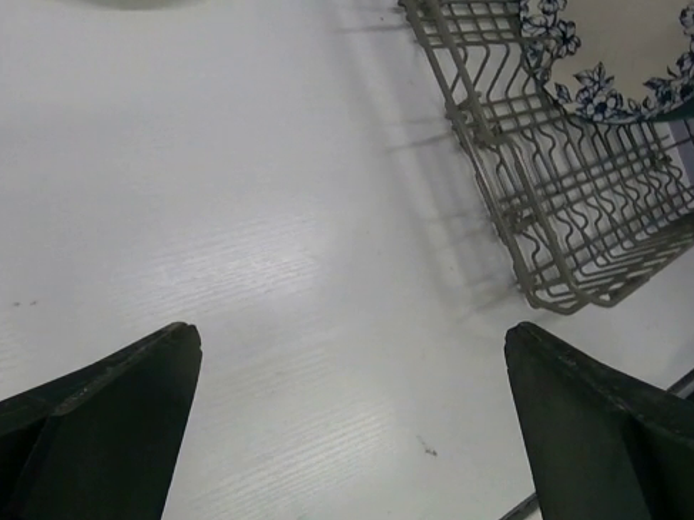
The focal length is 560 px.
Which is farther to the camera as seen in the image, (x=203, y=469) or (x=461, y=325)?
(x=461, y=325)

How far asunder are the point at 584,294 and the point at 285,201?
0.23m

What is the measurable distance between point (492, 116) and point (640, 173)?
232mm

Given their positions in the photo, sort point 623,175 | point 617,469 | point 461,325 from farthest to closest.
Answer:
point 623,175 → point 461,325 → point 617,469

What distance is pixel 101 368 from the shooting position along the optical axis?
0.362ft

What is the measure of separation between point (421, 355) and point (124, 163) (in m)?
0.23

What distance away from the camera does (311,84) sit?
0.41 metres

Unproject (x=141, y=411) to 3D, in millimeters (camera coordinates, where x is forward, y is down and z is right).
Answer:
(116, 31, -42)

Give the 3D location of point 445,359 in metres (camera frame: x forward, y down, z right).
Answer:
(0.414, 0.075, 0.074)

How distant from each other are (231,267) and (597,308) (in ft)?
1.20

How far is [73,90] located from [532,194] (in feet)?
1.12

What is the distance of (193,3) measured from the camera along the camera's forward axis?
1.225 feet

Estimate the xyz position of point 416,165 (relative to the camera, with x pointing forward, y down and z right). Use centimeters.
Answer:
(44.6, -7.5, 5.6)

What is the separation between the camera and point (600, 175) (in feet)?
1.88

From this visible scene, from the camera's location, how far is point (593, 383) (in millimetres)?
96

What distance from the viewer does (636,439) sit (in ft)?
0.25

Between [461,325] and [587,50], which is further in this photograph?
[587,50]

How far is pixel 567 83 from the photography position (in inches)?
21.25

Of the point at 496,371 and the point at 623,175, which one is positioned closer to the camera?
the point at 496,371

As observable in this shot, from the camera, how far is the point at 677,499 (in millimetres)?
66

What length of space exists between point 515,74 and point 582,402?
0.51 metres

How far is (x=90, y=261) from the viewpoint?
30.3 cm

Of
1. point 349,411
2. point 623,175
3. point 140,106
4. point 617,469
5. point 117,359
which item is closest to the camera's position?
point 617,469
